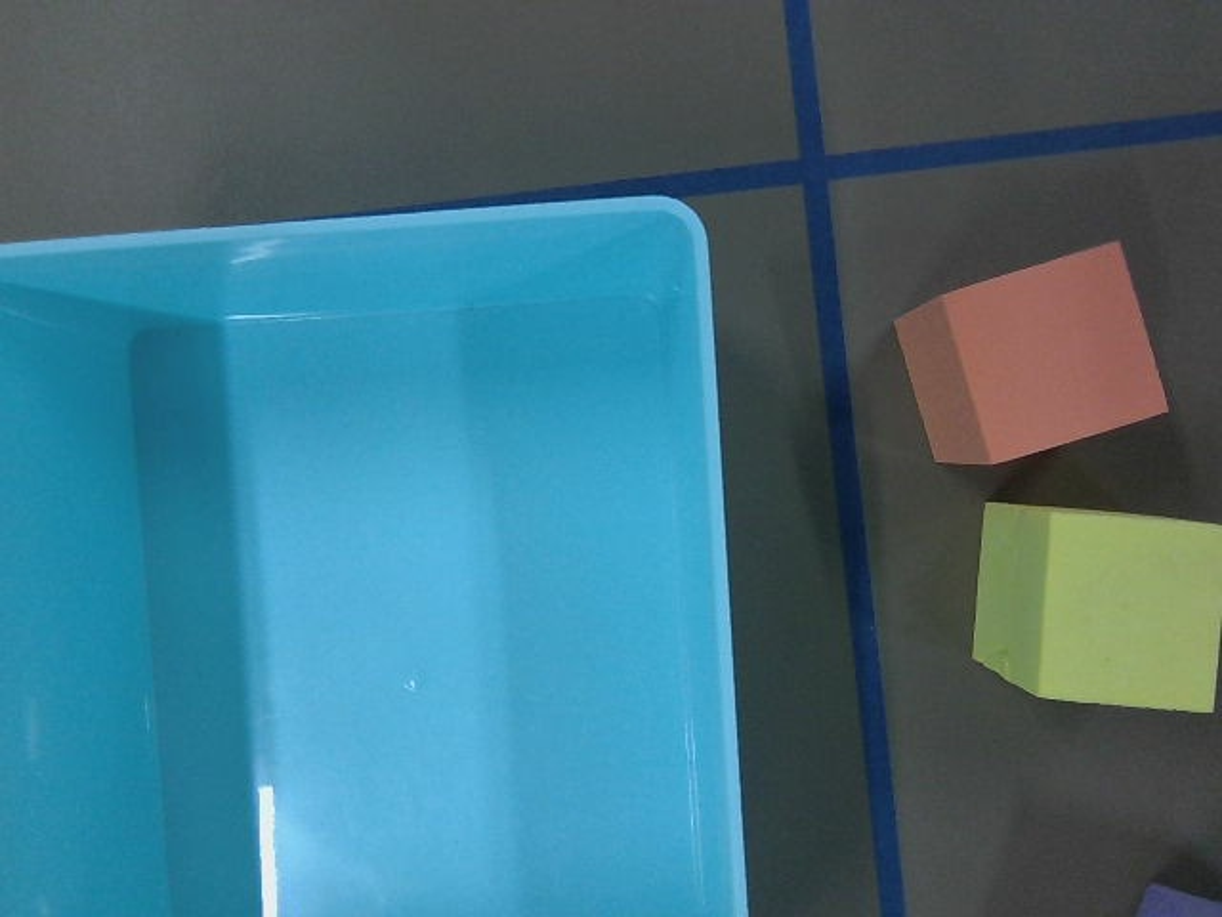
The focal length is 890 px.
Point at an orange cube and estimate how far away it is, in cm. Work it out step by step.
Position in the image: (1028, 362)
Endpoints: (1005, 276), (1055, 444)
Size in pixels = √((1055 − 1005)² + (444 − 276)²) = 175 px
Real size ≈ 5.9 cm
Distance = focal length × real size ÷ size in pixels = 890 × 5.9 ÷ 175 = 30.0 cm
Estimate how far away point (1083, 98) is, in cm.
35.2
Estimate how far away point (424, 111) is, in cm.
35.9
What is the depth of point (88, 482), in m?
0.34
